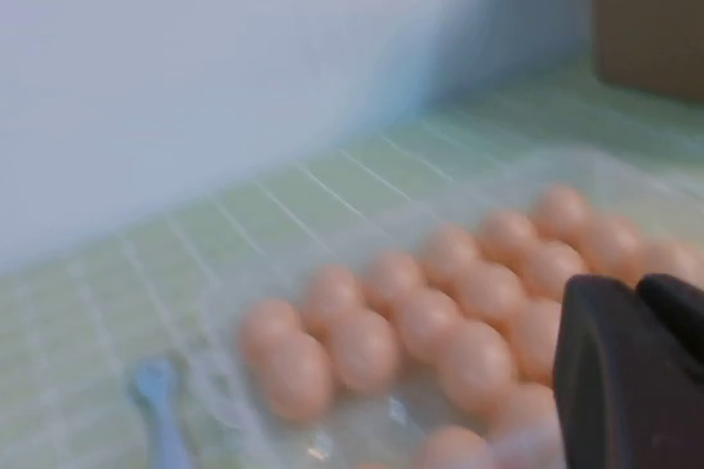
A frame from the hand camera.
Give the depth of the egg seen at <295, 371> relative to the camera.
46.2 centimetres
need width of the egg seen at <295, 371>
4.3 centimetres
